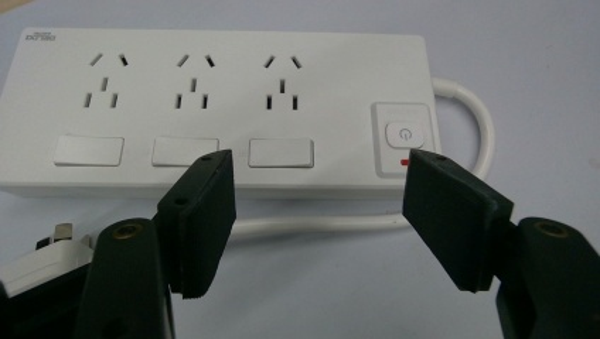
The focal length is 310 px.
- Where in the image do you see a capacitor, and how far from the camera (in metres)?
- not in this picture
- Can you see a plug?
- yes
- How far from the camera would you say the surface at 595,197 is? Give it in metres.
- 0.165 meters
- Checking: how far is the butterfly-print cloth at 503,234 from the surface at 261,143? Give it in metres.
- butterfly-print cloth not visible
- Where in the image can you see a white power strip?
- 212,106
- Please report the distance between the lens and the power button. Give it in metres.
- 0.144 meters
